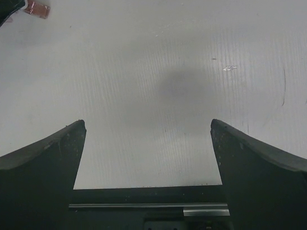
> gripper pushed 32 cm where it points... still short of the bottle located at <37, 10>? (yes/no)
No.
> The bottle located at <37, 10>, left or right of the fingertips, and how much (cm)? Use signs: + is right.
-15.6
